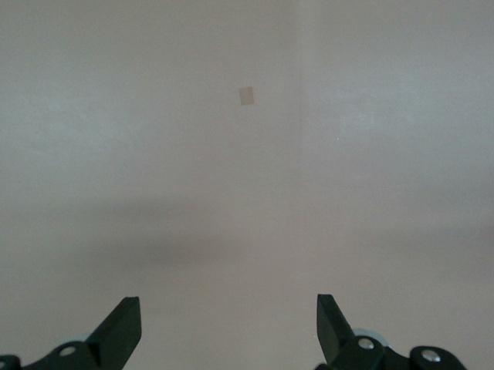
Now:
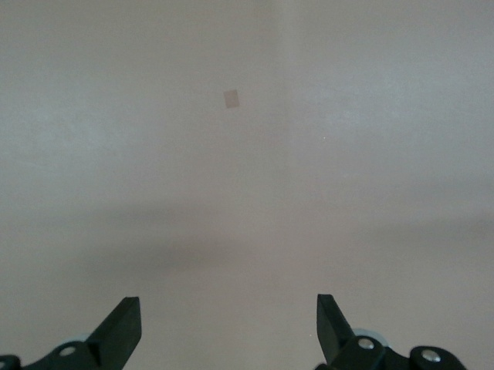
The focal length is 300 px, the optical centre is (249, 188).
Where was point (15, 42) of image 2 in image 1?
[31, 30]
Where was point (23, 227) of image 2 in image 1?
[30, 217]
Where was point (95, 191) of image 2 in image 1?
[104, 183]
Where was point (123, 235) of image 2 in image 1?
[130, 228]
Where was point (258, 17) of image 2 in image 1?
[277, 14]
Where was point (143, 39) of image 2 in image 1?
[160, 32]
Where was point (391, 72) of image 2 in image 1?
[408, 75]
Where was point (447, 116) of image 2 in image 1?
[461, 122]
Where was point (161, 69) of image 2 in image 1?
[177, 63]
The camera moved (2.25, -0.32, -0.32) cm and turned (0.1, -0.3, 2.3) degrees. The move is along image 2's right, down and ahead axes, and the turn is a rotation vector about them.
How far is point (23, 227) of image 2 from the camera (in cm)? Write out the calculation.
Same point in image 1: (30, 217)
Lens distortion: small
Corrected for the turn = (30, 217) rotated by (-0.1, 0.3, -2.3) degrees = (34, 226)
Disparity in x = 34 - 23 = 11 px
Pixels from centre = 34 - 249 = -215 px
Depth = (focal length × move right - pixels from centre × move ahead) / disparity = (300 × 2.25 - (-215) × (-0.32)) / 11 = (675 - 68.8) / 11 = 606.2 / 11 = 55.1 cm
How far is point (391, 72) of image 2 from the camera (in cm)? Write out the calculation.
Same point in image 1: (408, 75)
Lens distortion: small
Corrected for the turn = (408, 75) rotated by (-0.1, 0.3, -2.3) degrees = (405, 69)
Disparity in x = 405 - 391 = 14 px
Pixels from centre = 405 - 249 = 156 px
Depth = (focal length × move right - pixels from centre × move ahead) / disparity = (300 × 2.25 - 156 × (-0.32)) / 14 = (675 - (-49.92)) / 14 = 724.92 / 14 = 51.8 cm
